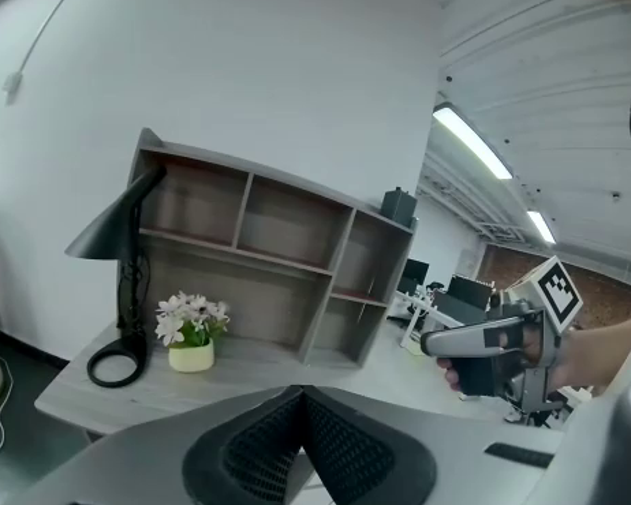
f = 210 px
* **point x=316, y=411 depth estimate:** 8.5 centimetres
* **desk (x, y):** x=251, y=363
* **depth at point x=474, y=179:** 284.8 centimetres
